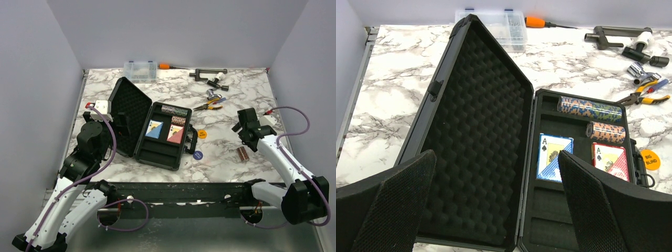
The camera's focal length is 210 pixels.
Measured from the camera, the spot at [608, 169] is 0.382 m away.
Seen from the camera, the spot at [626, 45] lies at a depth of 0.645 m.
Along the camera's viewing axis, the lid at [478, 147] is 0.327 m out.
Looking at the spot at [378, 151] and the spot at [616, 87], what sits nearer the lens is the spot at [378, 151].
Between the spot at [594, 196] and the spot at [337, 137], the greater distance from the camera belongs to the spot at [337, 137].
